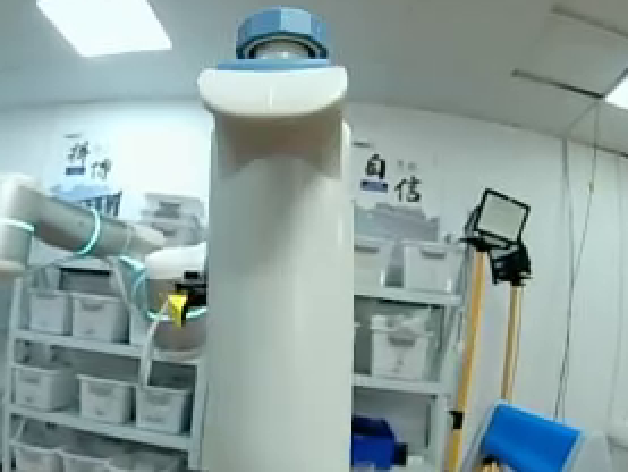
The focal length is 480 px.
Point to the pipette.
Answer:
(277, 395)

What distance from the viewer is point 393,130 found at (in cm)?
297.0

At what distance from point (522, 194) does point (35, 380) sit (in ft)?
10.034

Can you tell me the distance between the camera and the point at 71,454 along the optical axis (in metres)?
2.049

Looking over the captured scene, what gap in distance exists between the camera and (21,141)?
121.77 inches

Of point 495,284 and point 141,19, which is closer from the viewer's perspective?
point 141,19

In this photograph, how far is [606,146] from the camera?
2884 mm

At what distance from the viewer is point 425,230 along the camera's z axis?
2808 mm

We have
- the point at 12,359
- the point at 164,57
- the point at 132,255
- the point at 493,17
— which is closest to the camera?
the point at 132,255

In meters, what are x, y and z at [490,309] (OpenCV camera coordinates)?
(1.041, 0.397, 2.659)

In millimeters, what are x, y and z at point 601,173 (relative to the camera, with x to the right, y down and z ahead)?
(1985, -528, 2894)

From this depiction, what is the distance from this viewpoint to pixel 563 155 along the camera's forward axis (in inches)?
114.73

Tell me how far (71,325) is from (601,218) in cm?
334.0

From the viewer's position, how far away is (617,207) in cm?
283.4

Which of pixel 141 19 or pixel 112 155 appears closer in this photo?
pixel 141 19

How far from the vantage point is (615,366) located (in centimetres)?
258.5

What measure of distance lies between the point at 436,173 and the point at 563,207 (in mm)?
878

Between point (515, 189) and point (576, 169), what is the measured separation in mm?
529
